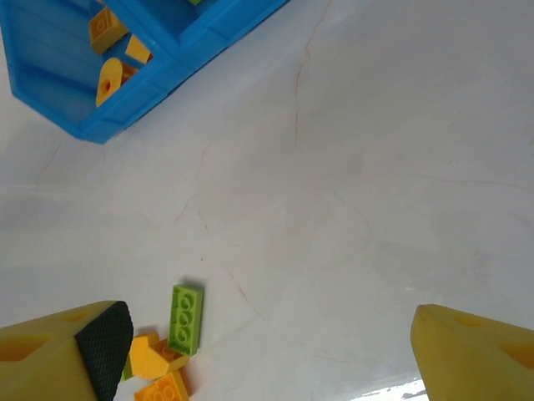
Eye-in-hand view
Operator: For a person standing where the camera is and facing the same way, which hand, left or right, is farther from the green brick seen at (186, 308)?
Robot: right
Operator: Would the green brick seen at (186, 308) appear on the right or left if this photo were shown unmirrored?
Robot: left
